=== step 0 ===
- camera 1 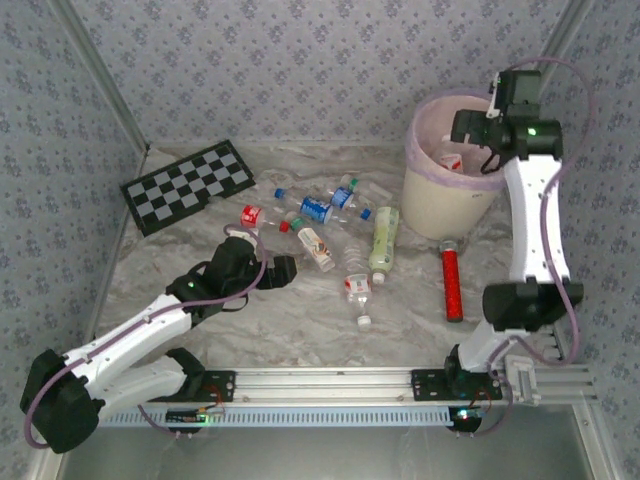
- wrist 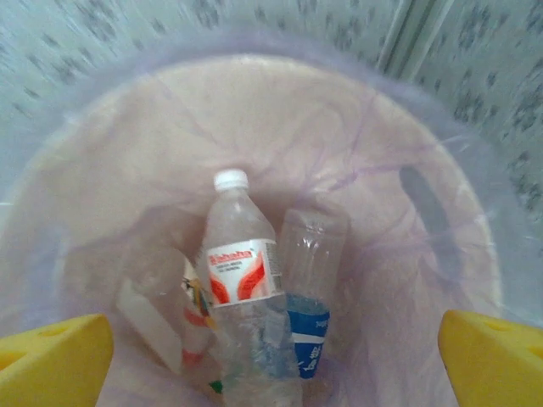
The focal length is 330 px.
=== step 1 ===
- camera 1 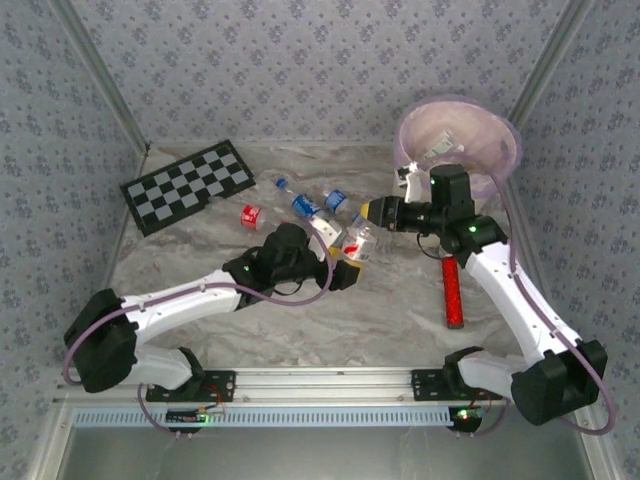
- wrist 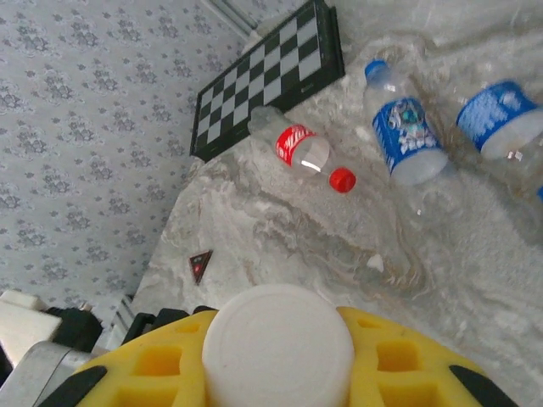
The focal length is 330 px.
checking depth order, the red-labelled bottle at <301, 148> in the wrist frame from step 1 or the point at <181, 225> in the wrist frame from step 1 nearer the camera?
the red-labelled bottle at <301, 148> in the wrist frame from step 1

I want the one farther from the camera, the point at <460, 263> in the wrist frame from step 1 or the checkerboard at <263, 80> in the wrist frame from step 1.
the checkerboard at <263, 80> in the wrist frame from step 1

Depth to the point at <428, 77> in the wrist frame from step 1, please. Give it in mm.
407 mm

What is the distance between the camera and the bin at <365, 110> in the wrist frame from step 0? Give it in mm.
224 mm

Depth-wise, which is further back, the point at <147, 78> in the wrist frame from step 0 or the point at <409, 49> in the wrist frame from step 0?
the point at <409, 49> in the wrist frame from step 0

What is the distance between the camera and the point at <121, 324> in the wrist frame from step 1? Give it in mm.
744 mm

